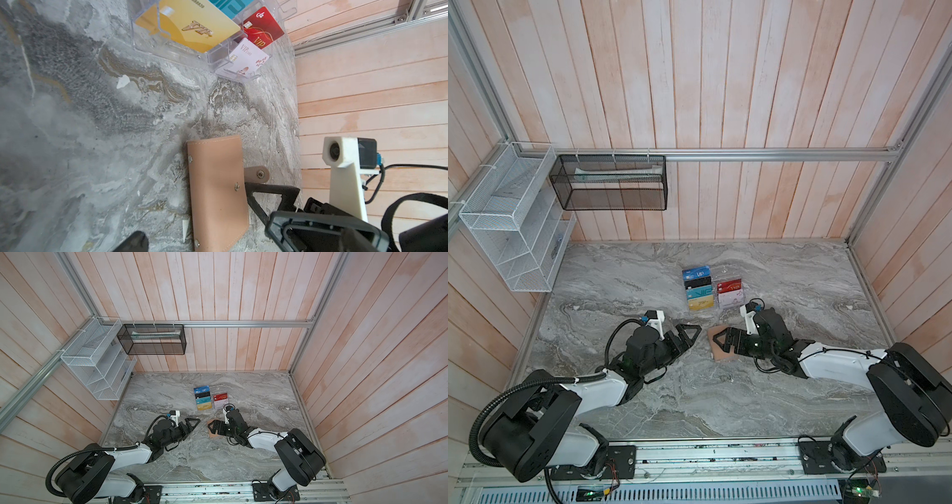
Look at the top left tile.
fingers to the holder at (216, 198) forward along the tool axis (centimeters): 7.8
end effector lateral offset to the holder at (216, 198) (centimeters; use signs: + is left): +2.3
